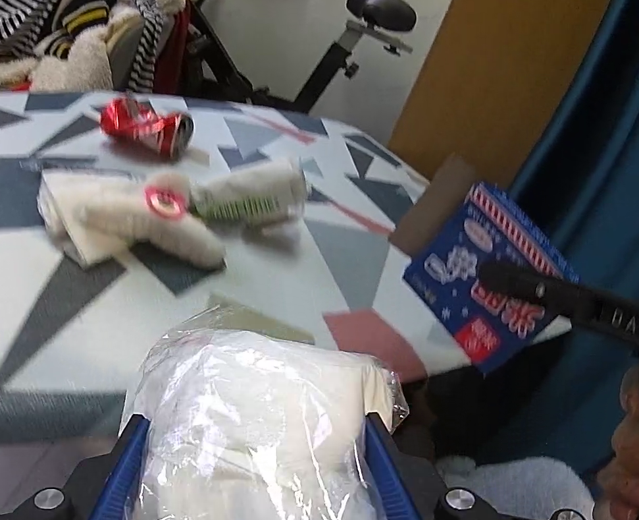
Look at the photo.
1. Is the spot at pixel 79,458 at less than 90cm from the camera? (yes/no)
yes
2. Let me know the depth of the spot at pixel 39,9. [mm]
It's roughly 605mm from the lens.
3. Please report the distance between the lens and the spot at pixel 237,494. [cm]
Close to 9.3cm.
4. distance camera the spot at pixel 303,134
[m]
Looks like 0.676m.
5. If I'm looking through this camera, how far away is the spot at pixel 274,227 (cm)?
The depth is 38.2cm.
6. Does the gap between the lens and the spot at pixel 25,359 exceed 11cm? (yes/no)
yes
